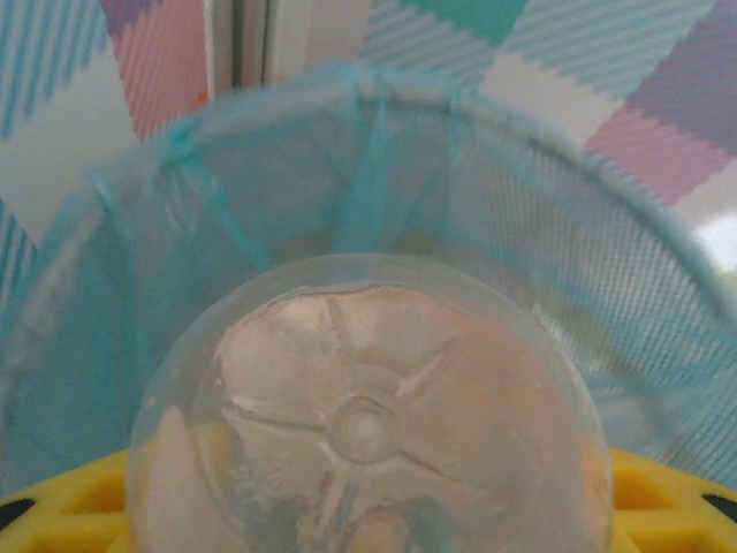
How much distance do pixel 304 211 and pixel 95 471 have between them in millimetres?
170

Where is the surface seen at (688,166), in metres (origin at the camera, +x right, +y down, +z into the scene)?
(0.229, -0.078, 0.313)

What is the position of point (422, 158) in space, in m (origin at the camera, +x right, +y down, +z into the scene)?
(0.028, -0.055, 0.210)

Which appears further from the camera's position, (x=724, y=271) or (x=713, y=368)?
(x=724, y=271)

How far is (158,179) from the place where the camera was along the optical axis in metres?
0.149

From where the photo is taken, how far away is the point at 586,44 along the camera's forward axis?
271 millimetres

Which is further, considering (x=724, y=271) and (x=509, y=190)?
(x=724, y=271)

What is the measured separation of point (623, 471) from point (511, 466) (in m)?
0.019

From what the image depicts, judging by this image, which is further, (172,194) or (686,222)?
(686,222)

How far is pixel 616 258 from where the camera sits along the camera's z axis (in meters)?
0.198

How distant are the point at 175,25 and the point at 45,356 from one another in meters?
0.221

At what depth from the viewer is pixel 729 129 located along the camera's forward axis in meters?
0.285

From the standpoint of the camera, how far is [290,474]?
62 mm

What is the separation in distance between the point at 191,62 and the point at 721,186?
377mm

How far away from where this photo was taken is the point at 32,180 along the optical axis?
0.659 feet

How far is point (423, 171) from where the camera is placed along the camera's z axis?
0.214 m

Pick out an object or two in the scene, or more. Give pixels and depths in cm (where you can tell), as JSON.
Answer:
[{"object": "light-blue bag", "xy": [461, 197], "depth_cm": 22.1}, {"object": "orange-labelled bottle", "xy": [366, 426]}]

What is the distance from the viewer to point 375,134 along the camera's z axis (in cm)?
19.7
